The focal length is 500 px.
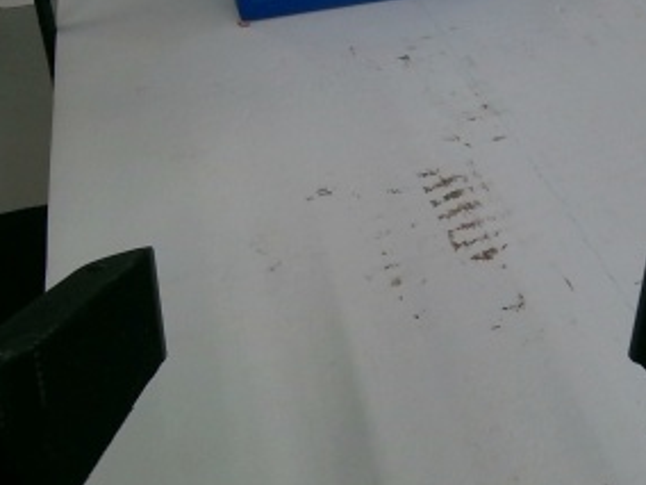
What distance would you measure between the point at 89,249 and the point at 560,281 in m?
0.267

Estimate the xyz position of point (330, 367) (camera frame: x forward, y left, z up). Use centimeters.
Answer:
(24.6, -0.4, -6.2)

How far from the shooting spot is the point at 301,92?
14.01 inches

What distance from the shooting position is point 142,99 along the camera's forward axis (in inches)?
14.06

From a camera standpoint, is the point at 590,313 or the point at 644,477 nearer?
the point at 644,477

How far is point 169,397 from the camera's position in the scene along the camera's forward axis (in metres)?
0.241

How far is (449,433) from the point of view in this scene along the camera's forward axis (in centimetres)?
22.6

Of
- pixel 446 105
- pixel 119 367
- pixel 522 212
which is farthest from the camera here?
pixel 446 105

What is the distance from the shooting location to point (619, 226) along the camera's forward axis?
0.930 ft

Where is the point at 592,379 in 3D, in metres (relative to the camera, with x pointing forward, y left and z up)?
(0.236, -0.133, -0.067)

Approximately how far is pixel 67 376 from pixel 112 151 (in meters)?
0.292

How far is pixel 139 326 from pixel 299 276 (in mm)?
187

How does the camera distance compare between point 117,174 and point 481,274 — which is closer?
point 481,274

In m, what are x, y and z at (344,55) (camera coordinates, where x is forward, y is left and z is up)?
(0.377, -0.017, 0.143)

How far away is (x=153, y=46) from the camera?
1.280ft

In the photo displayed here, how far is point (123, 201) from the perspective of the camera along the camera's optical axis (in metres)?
0.308

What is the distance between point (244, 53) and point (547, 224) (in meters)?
0.255

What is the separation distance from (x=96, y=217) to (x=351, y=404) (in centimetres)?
18.7

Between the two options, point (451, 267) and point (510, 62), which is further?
point (510, 62)

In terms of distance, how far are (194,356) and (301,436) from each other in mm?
67

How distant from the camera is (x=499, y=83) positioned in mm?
356

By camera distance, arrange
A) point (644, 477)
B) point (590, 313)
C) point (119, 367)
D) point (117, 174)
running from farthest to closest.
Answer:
point (117, 174)
point (590, 313)
point (644, 477)
point (119, 367)

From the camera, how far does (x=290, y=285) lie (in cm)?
27.2
